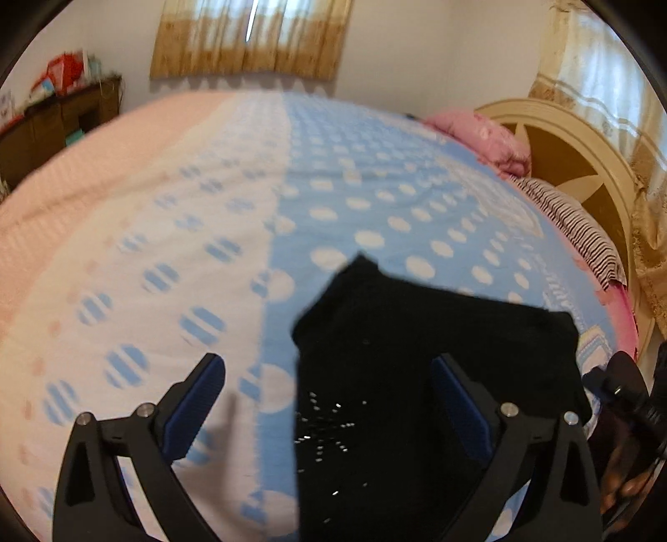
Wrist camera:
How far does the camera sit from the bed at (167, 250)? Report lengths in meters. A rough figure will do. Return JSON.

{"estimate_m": 0.18}

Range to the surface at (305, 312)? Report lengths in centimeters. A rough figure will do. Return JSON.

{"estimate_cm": 16}

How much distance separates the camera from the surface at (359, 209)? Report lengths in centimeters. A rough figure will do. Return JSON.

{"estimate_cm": 28}

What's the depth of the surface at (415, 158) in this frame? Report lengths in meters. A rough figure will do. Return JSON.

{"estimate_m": 0.50}

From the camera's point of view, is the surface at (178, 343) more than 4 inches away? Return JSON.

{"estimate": true}

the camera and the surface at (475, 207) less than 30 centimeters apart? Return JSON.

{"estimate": false}

